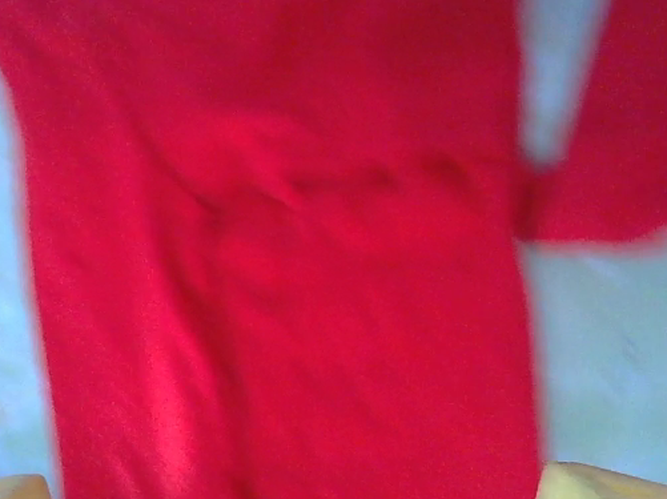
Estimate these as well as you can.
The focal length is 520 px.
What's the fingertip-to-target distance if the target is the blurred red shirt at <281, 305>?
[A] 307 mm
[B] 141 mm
B
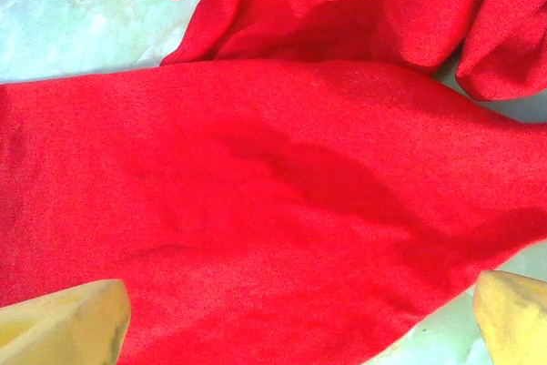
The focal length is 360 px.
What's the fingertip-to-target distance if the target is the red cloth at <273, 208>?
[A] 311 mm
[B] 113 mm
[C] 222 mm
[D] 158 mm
B
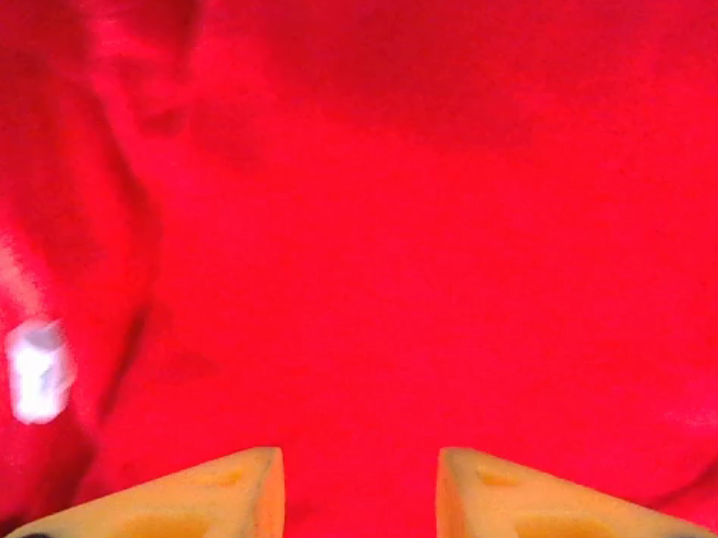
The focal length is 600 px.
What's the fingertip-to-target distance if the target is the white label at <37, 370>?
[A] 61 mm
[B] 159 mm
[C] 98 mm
C
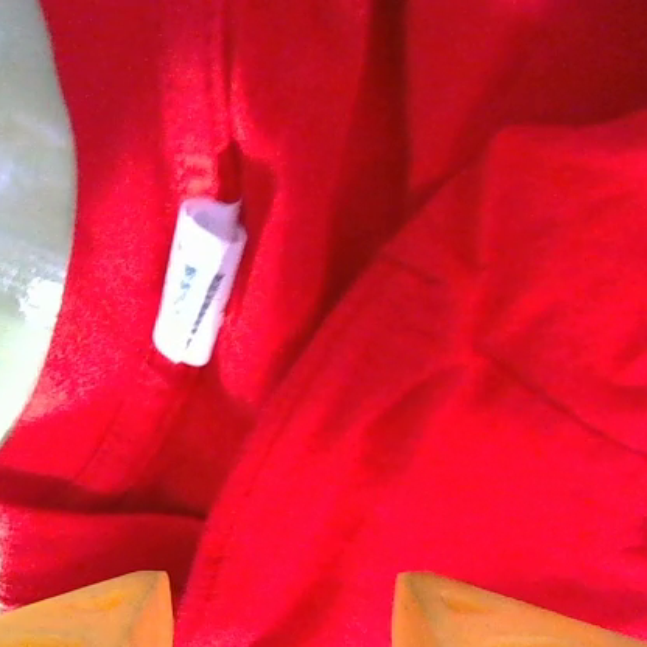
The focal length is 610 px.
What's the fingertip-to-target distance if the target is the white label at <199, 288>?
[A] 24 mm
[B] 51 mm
B
